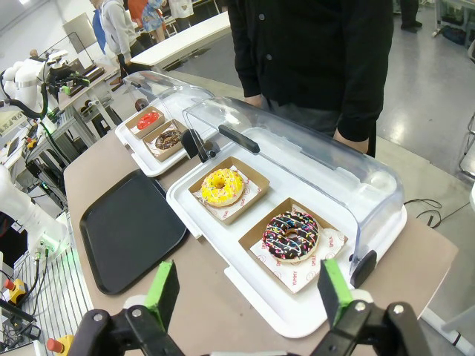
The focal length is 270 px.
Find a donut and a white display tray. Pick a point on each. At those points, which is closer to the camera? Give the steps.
Donut: pixel (223, 187), depth ≈ 56.2 cm
White display tray: pixel (297, 314), depth ≈ 36.6 cm
Comparison: 36.6 < 56.2
Answer: white display tray
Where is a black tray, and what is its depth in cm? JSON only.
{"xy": [130, 228], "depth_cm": 66.8}
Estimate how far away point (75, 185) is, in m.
0.917
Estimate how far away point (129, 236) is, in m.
0.650
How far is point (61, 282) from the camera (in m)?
0.721
